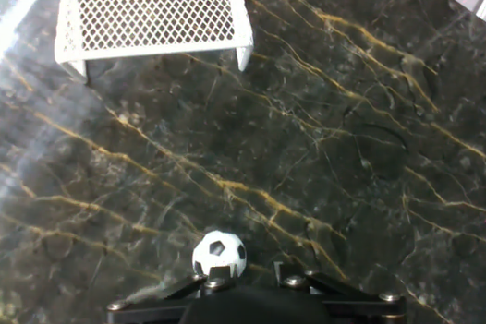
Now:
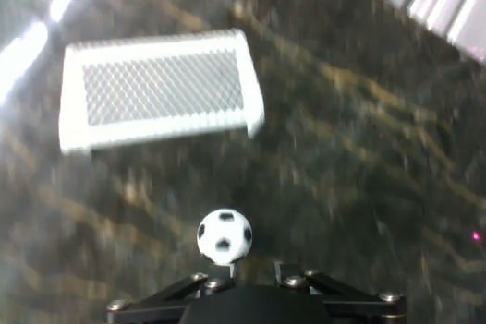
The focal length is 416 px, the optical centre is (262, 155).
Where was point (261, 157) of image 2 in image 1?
[251, 93]
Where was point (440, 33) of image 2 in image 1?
out of view
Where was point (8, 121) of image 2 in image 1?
[7, 47]
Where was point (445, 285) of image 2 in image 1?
[425, 223]
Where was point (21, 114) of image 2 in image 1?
[20, 41]
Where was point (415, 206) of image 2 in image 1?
[399, 146]
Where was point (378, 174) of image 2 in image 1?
[364, 114]
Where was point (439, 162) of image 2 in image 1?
[424, 105]
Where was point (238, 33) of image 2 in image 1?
out of view
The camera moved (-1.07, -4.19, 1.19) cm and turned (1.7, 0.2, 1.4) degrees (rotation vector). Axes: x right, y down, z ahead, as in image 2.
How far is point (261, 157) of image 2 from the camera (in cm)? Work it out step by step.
In image 1: (251, 93)
Lens distortion: small
With the camera's turn undone = (251, 93) rotated by (-1.7, -0.2, -1.4) degrees = (248, 106)
Disparity in y = 106 - 157 = -51 px
Pixels from centre = 106 - 155 = -49 px
Depth = (focal length * move down - pixels from centre * move ahead) / disparity = (416 * (-4.19) - (-49) * 1.19) / (-51) = (-1743.04 - (-58.31)) / (-51) = -1684.73 / (-51) = 33.0 cm
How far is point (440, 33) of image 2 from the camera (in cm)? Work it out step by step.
In image 1: out of view, so can't triangulate
Depth by eye ≈ 36.2 cm
